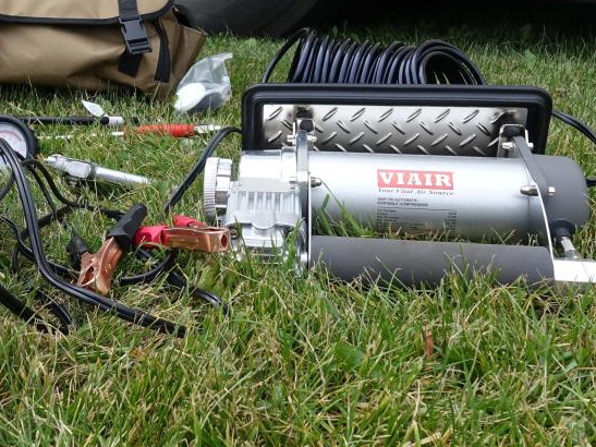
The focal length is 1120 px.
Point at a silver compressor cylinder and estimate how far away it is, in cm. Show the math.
Pixel: (397, 198)
Endpoints: (204, 198), (586, 202)
Span in pixels = √((586 - 204)² + (202 - 198)²) = 382 px
Real span ≈ 34.9 cm
Distance = focal length · real span / span in pixels = 1120 · 34.9 / 382 = 102.3 cm
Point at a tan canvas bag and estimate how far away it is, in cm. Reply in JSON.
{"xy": [58, 14], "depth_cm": 156.1}
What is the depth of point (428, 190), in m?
1.024
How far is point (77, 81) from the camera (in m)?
1.566
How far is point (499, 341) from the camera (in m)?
0.888
